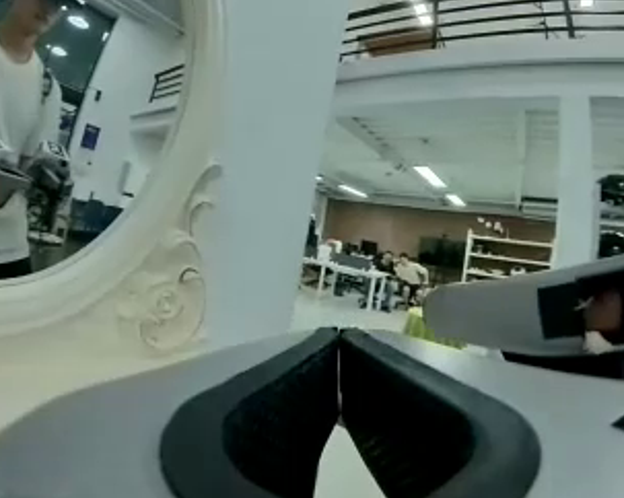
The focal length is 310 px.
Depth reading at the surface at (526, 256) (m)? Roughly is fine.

5.2

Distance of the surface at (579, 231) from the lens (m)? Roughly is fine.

1.6

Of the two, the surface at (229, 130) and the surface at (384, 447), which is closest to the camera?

surface at (384, 447)

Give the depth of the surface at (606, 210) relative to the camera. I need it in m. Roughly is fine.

1.6

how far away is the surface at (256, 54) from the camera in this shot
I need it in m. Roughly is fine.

0.5

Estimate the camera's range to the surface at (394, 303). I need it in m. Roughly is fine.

5.7

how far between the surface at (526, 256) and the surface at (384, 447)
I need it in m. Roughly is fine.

6.4

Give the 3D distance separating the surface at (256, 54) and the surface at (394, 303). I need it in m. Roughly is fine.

5.6

